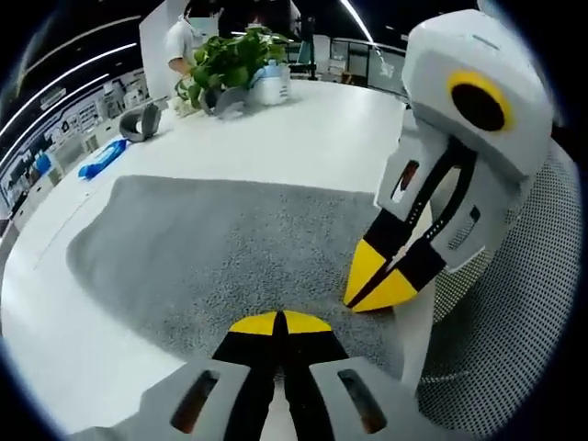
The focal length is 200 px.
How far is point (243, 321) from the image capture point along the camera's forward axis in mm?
92

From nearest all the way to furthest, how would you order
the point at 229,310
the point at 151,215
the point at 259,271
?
1. the point at 229,310
2. the point at 259,271
3. the point at 151,215

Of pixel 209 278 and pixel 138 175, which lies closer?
pixel 209 278

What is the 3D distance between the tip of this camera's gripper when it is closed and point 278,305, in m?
0.009

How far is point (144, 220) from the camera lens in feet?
0.626

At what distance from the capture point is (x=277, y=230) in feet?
0.584

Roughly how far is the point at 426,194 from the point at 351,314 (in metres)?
0.094

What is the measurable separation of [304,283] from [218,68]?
61.1 centimetres

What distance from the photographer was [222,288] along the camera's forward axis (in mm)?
137

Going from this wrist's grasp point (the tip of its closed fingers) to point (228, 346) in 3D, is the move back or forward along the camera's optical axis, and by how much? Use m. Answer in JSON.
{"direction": "back", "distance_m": 0.057}

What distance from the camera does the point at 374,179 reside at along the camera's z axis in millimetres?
239

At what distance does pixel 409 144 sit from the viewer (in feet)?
0.288

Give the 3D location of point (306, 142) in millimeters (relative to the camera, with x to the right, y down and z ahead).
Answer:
(35, -140, 317)

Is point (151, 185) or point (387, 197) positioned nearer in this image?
point (387, 197)

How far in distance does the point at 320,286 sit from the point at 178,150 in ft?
1.199

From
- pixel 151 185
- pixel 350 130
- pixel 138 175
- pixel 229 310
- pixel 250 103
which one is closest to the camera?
pixel 229 310

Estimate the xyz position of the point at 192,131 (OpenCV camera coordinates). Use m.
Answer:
(-0.234, -0.229, 0.405)

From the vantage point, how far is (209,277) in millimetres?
141

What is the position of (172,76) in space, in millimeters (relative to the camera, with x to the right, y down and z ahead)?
(-1702, -2191, 1885)

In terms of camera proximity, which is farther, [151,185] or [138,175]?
[138,175]

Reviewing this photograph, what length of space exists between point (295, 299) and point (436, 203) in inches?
8.89

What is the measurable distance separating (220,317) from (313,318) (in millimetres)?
68

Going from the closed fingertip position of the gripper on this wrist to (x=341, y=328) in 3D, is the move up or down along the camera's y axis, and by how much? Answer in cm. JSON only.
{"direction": "down", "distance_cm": 2.2}

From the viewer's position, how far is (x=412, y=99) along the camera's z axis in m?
0.061

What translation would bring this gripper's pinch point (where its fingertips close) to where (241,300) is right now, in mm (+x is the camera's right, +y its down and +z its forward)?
(-30, 6, 7)

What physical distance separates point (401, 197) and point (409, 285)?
0.165ft

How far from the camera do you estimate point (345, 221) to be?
0.605 ft
